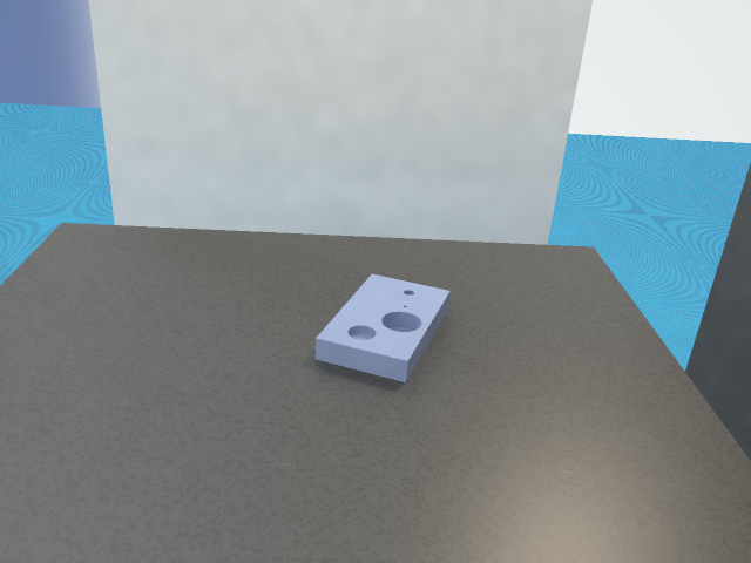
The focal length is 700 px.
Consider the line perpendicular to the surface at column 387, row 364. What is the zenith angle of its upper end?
90°
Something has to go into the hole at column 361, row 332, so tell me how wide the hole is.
2.9 cm
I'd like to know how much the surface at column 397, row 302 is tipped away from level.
0°
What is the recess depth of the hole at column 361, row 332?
1.0 cm
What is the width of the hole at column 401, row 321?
4.3 cm
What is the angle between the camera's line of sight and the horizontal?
27°
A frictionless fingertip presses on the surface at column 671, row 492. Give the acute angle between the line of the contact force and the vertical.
0°
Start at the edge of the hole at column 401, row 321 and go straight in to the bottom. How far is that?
2.0 cm
